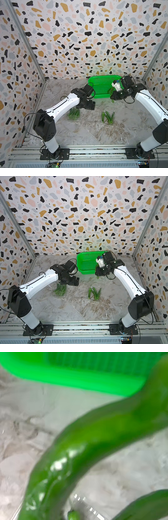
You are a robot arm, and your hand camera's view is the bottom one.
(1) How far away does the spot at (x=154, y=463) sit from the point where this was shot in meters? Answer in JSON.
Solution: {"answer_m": 0.285}
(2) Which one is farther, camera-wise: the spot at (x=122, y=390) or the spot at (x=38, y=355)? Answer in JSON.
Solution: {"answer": "spot at (x=38, y=355)"}
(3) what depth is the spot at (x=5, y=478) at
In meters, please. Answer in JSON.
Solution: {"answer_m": 0.313}
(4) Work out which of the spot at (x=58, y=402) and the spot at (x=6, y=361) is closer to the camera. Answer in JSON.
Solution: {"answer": "spot at (x=6, y=361)"}
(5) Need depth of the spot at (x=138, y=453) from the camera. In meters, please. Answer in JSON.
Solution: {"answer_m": 0.289}
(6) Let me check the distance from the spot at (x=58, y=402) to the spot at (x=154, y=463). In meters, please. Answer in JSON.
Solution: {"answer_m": 0.148}
